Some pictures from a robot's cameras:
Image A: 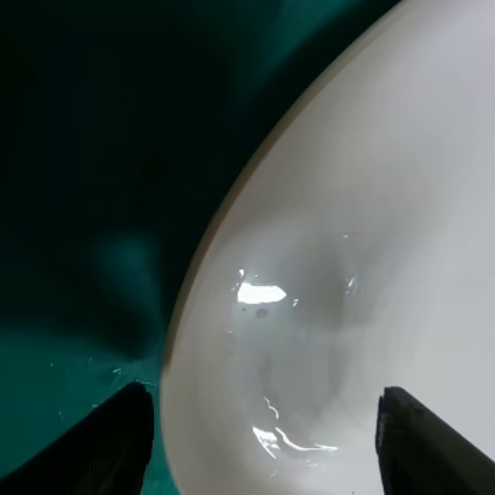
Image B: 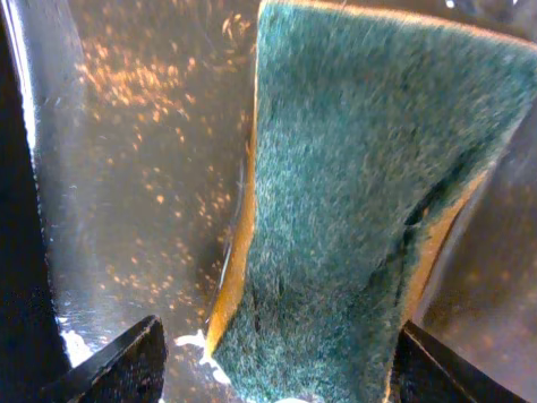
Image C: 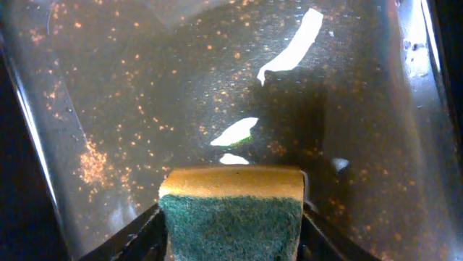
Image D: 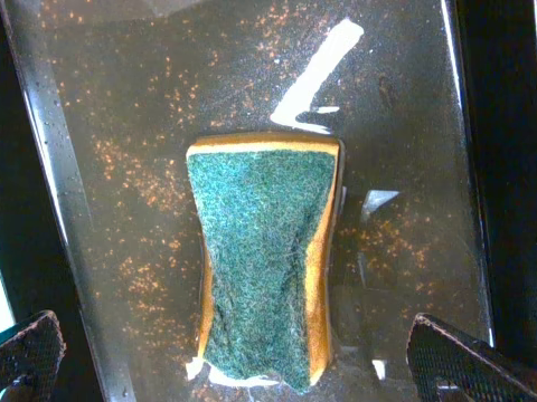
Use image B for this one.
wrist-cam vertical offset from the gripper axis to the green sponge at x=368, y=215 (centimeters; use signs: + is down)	-3.0
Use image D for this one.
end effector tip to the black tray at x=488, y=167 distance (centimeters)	10.7
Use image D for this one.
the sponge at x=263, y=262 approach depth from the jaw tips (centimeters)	3.4
